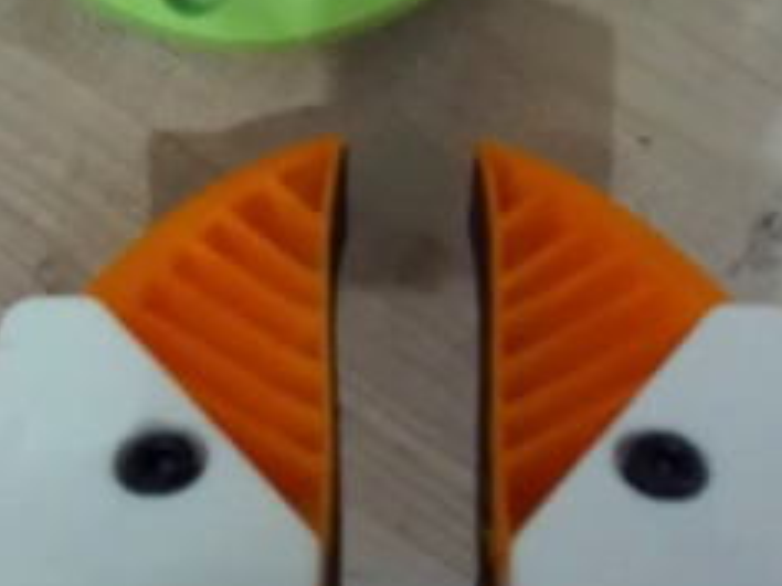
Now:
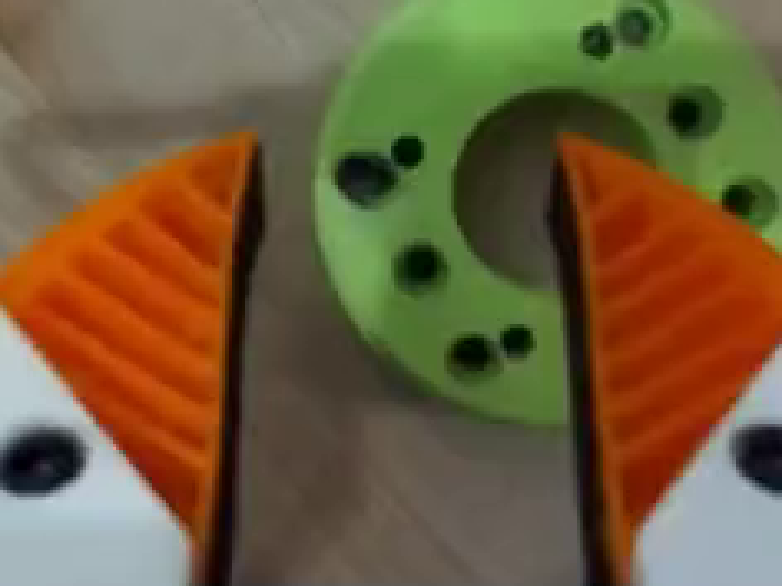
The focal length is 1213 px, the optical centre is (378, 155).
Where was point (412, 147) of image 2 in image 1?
out of view
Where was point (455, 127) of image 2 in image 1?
out of view
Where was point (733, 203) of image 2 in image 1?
out of view
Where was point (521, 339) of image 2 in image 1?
out of view
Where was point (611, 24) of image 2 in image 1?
out of view
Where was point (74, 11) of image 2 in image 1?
out of view
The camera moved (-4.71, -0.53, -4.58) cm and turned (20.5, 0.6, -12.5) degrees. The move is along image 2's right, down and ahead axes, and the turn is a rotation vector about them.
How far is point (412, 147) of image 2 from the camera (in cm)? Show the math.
In image 1: out of view, so can't triangulate
Depth by eye ≈ 22.6 cm
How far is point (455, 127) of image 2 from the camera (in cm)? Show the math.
In image 1: out of view, so can't triangulate
Depth by eye ≈ 22.1 cm
